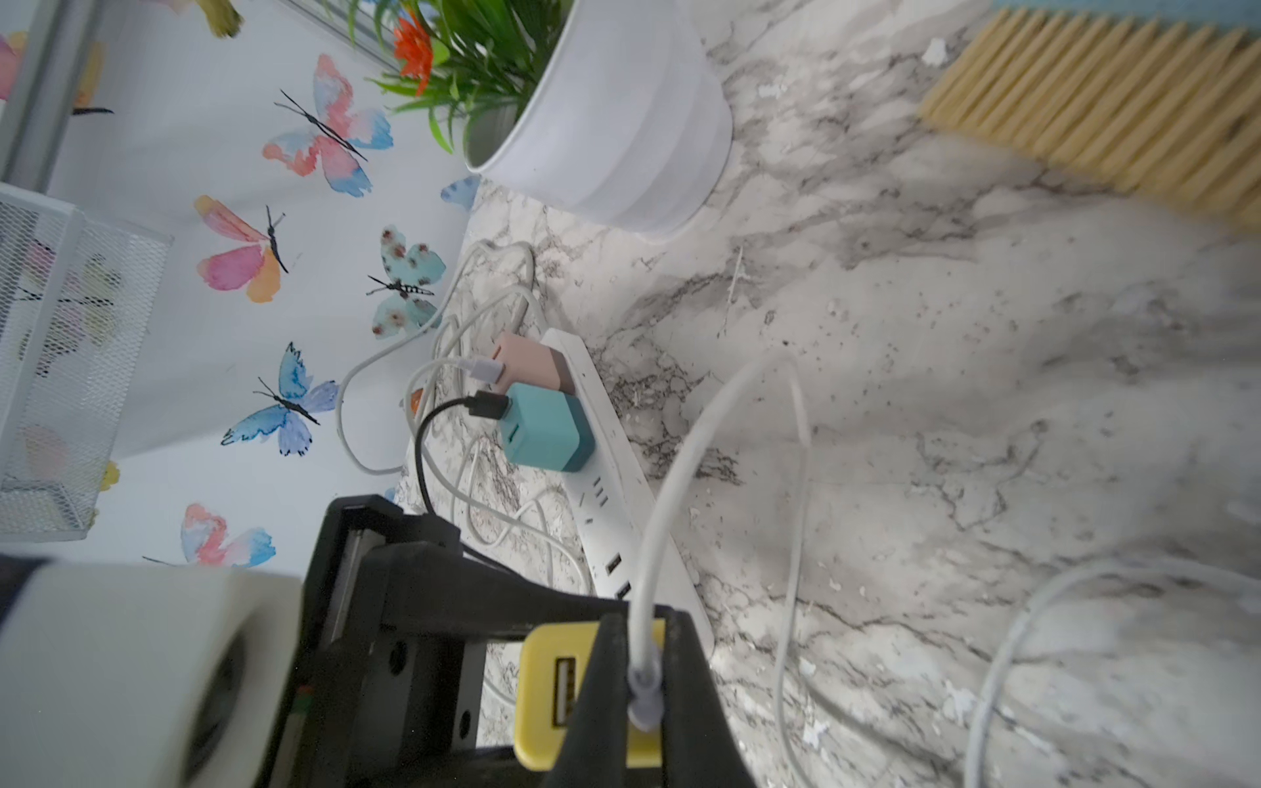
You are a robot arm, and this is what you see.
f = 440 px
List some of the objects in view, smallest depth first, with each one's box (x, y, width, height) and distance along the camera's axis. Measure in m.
- white charging cable: [628, 350, 183, 381]; 0.075 m
- green artificial plant: [372, 0, 199, 152]; 0.197 m
- white flower pot: [465, 0, 267, 237]; 0.206 m
- white power strip: [541, 328, 173, 328]; 0.235 m
- teal usb charger: [499, 382, 97, 90]; 0.238 m

